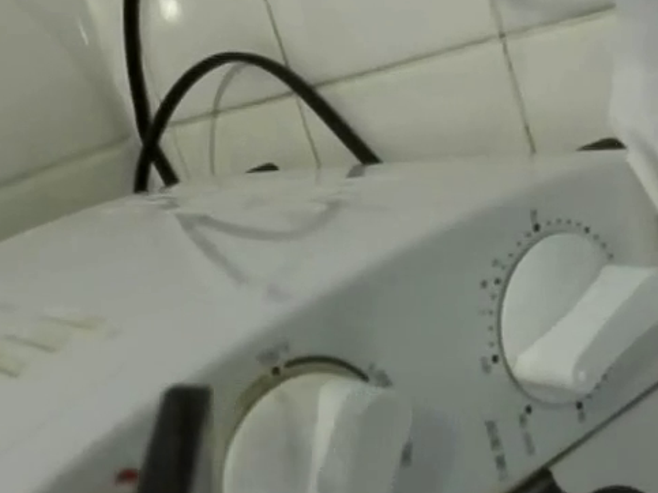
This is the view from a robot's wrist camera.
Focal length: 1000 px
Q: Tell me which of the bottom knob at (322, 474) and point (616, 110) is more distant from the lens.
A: In terms of distance to the camera, between the bottom knob at (322, 474) and point (616, 110) the larger belongs to point (616, 110).
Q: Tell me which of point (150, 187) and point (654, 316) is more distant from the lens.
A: In terms of distance to the camera, between point (150, 187) and point (654, 316) the larger belongs to point (150, 187).
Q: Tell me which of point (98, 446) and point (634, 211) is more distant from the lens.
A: In terms of distance to the camera, between point (98, 446) and point (634, 211) the larger belongs to point (634, 211).
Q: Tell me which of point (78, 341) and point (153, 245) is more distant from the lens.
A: In terms of distance to the camera, between point (78, 341) and point (153, 245) the larger belongs to point (153, 245).
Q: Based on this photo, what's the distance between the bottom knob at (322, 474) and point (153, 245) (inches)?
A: Taking depth into account, the bottom knob at (322, 474) and point (153, 245) are 5 inches apart.
